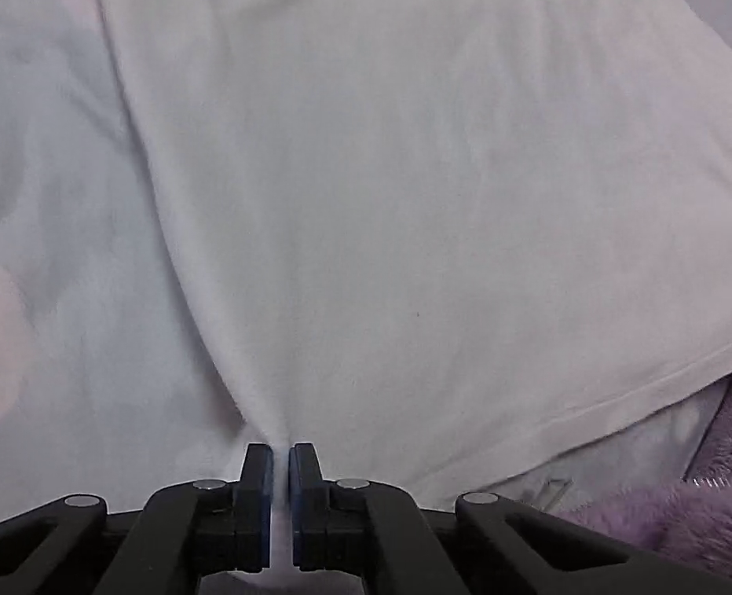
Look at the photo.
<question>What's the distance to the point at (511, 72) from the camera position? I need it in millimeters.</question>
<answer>Approximately 277 mm</answer>
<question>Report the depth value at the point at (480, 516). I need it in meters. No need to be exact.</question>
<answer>Approximately 0.09 m</answer>
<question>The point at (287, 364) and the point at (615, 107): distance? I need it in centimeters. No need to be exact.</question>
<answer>Approximately 23 cm</answer>
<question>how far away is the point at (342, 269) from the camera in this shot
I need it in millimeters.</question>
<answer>Approximately 229 mm</answer>
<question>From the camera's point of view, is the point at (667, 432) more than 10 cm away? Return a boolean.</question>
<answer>True</answer>
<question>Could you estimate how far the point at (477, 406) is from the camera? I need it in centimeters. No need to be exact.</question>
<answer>Approximately 24 cm</answer>
